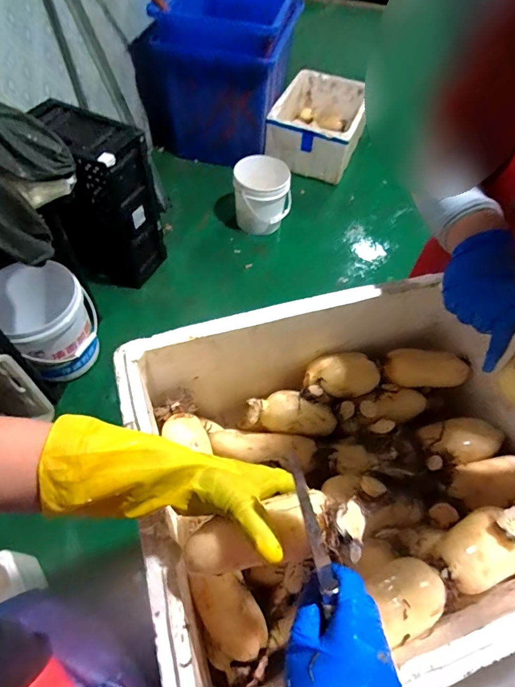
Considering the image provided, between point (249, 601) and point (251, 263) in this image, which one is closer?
point (249, 601)

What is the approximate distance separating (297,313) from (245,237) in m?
1.277

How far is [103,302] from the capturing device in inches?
61.53

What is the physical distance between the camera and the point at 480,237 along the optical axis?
45.6cm

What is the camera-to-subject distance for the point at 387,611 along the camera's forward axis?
17.00 inches

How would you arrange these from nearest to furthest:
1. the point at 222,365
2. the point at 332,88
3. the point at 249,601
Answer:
the point at 249,601 → the point at 222,365 → the point at 332,88

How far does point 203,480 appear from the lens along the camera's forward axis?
36.0 cm

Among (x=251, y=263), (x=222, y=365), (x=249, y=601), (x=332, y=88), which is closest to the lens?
(x=249, y=601)

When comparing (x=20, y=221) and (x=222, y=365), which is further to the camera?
(x=20, y=221)

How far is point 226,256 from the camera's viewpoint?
173.3 centimetres

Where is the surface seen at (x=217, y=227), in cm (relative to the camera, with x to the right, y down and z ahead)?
(-17.6, -51.2, 178.3)

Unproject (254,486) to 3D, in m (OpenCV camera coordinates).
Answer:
(-0.003, 0.130, 0.365)

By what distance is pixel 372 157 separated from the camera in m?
2.036

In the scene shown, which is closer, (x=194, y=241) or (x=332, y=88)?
(x=194, y=241)

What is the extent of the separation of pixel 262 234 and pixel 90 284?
2.492 feet

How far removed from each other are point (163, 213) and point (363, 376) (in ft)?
4.656

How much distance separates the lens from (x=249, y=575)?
53.8 cm

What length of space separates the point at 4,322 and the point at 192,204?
0.931 metres

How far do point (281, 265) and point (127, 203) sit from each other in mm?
671

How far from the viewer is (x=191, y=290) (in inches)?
65.50

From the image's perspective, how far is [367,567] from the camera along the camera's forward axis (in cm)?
48.4

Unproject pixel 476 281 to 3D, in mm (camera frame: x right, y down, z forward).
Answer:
(243, -69, 447)

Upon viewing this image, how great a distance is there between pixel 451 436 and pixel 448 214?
0.323 metres
